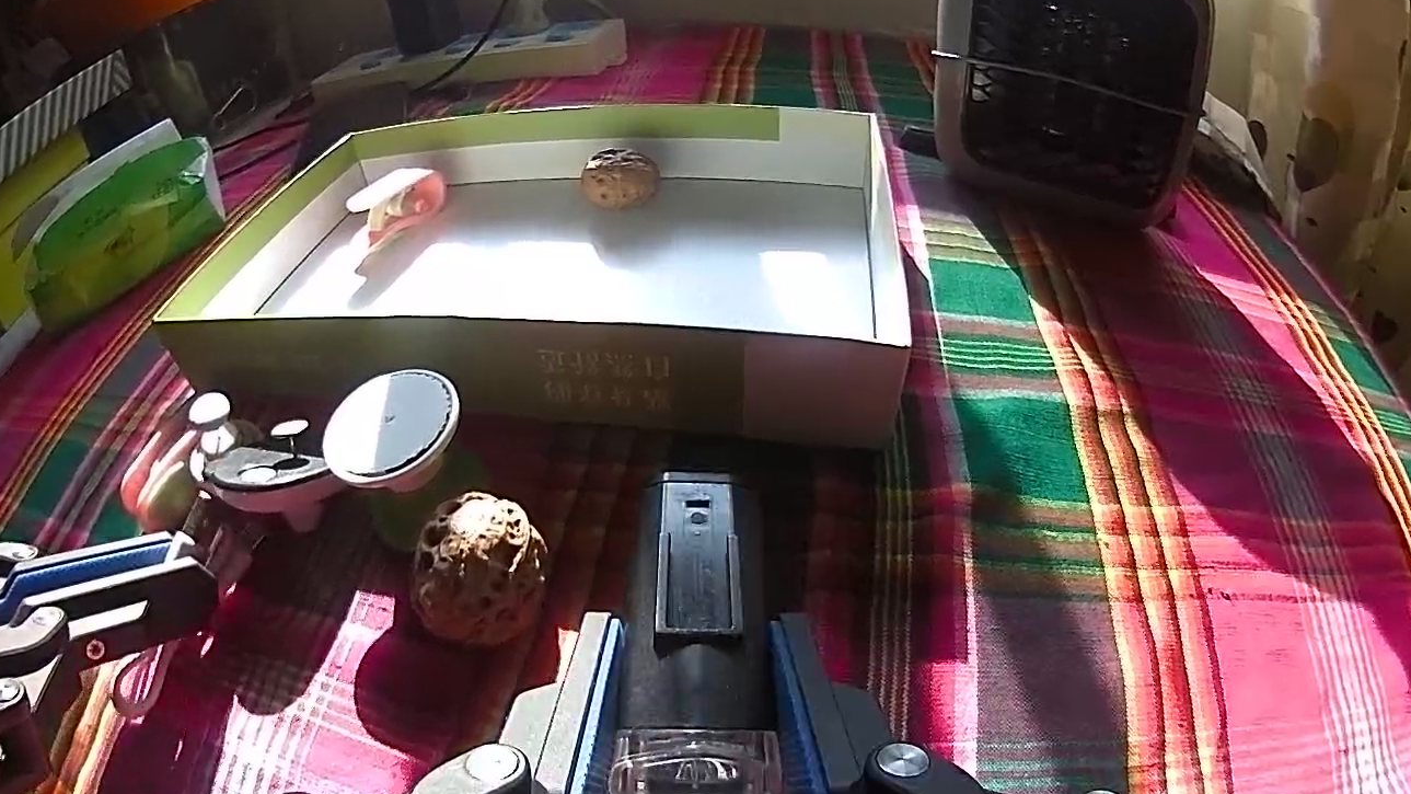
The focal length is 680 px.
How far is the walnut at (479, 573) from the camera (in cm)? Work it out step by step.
Real size ≈ 3.1 cm
Edge pixels: (471, 645), (488, 494)
Size in the image = √((488 - 471)² + (645 - 494)²) = 152 px
Depth = focal length · real size / size in the image = 680 · 3.1 / 152 = 13.9 cm
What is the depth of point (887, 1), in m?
0.44
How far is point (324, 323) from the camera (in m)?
0.17
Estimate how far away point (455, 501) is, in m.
0.14
